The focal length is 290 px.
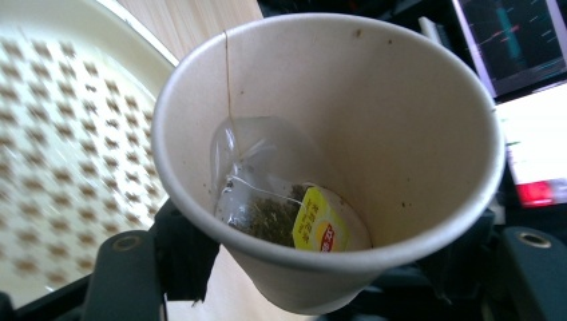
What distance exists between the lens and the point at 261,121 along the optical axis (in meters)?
0.116

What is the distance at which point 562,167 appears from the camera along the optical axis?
152.8 centimetres

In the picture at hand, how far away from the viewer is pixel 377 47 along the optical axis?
0.088 metres

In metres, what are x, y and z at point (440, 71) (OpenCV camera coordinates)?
(0.042, -0.023, 0.077)

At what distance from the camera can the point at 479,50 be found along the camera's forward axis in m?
1.687

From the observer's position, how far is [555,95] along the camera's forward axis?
152.2 cm

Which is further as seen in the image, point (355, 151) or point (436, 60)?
point (355, 151)

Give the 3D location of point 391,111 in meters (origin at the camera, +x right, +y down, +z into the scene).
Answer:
(0.035, -0.016, 0.094)

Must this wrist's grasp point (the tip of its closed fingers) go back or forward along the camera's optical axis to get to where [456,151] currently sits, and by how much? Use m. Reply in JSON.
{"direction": "back", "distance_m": 0.040}

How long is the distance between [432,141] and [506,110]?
1.977m

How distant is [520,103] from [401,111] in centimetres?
198.9

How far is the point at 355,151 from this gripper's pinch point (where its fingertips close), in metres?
0.028

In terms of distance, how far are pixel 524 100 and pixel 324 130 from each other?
6.496ft

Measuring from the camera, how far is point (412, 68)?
8.3 centimetres

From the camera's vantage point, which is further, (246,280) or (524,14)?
(524,14)

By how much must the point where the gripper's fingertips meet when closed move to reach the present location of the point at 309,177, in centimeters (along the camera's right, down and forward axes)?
(0.5, 0.2, 3.5)

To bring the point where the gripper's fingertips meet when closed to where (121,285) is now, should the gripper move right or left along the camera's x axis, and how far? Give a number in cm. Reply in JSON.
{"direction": "left", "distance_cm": 4.0}

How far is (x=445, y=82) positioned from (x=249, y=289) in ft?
1.040

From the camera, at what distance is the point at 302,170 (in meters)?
0.144

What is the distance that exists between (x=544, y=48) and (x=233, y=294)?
6.728ft

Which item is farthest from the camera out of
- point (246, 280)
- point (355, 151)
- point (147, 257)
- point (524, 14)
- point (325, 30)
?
point (524, 14)

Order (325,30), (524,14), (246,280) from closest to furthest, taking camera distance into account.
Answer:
(325,30)
(246,280)
(524,14)

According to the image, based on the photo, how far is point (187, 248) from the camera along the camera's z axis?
7.1 centimetres

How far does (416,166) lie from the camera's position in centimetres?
8.9

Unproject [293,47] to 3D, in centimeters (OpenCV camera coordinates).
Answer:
(0.3, -3.6, 9.3)

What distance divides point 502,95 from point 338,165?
1.994 meters

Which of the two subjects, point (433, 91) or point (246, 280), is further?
point (246, 280)
